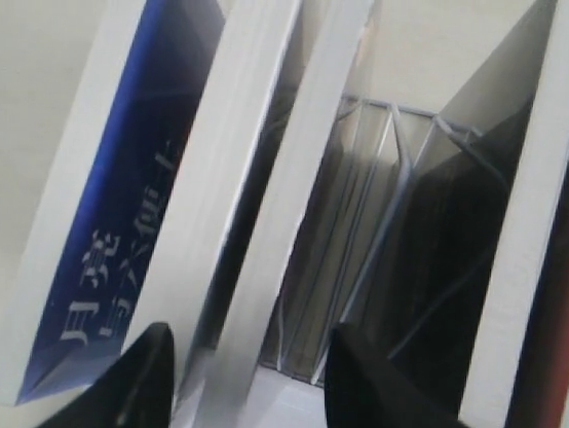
Query: how far is the book at [85, 261] off the gripper centerline, left or right?
Result: Left 1.9 in.
Query: How far should the end effector advance along its axis to be level with the book at [85, 261]?
Result: 1.3 in.
Query: In the camera's picture, would you move the gripper up or down to point at the book at [85, 261]?
Result: Up.
